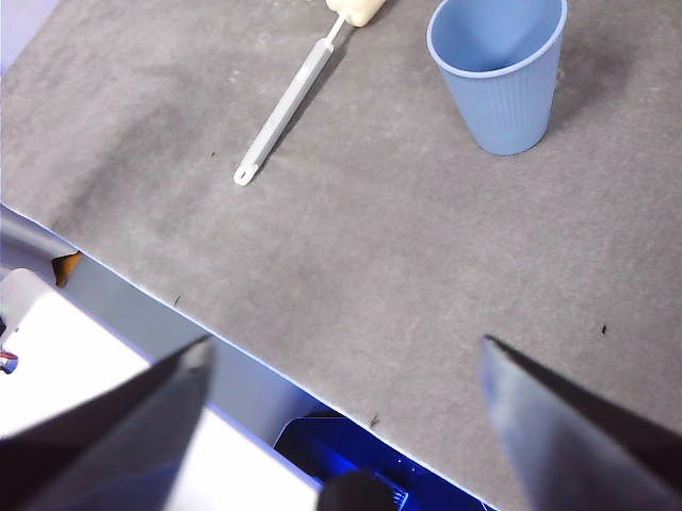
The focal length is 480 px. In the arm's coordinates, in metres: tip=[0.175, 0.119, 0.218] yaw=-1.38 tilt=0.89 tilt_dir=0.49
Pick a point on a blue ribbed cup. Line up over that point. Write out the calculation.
Blue ribbed cup: at (496, 48)
Going straight down, the gripper lands at: (455, 435)
Gap right in the picture ≈ 0.060 m
Gap up in the picture ≈ 0.249 m
Picture right, in the arm's axes = (cos(yaw), sin(yaw)) = (cos(-1.38), sin(-1.38)) = (0.190, -0.982)
Picture up, in the arm's axes = (-sin(yaw), cos(yaw)) = (0.982, 0.190)
Move = gap right × picture right + gap up × picture up = 0.060 × (0.190, -0.982) + 0.249 × (0.982, 0.190) = (0.256, -0.012) m
Target = tip + move = (0.175, 0.119) + (0.256, -0.012) = (0.431, 0.107) m
Length of the move = √(0.256² + (-0.012)²) = 0.256 m
Already lined up (within 0.02 m)? 0.256 ≥ 0.02, so no
